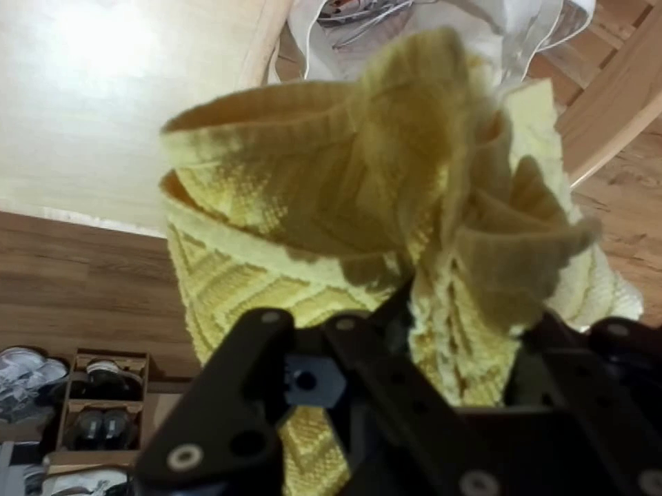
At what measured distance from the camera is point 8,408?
1.835m

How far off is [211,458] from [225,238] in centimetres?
8.6

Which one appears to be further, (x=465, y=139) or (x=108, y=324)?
(x=108, y=324)

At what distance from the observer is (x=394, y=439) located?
0.275ft

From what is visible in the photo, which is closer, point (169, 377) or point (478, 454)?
point (478, 454)

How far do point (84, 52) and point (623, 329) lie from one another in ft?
1.472

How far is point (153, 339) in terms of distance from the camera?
186.2cm

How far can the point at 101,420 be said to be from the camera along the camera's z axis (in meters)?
1.694

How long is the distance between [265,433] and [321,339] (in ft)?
0.104

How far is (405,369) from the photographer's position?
0.322 ft

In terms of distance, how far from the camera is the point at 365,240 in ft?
0.518

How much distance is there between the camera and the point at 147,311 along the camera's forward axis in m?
1.747

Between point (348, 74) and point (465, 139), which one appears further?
point (348, 74)

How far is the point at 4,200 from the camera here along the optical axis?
515 millimetres

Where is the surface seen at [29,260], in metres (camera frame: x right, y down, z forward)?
(-0.872, 0.037, 1.518)

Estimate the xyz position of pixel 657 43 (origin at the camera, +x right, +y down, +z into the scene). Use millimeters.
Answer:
(302, -190, 455)

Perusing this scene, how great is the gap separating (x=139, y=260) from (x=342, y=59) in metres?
1.281
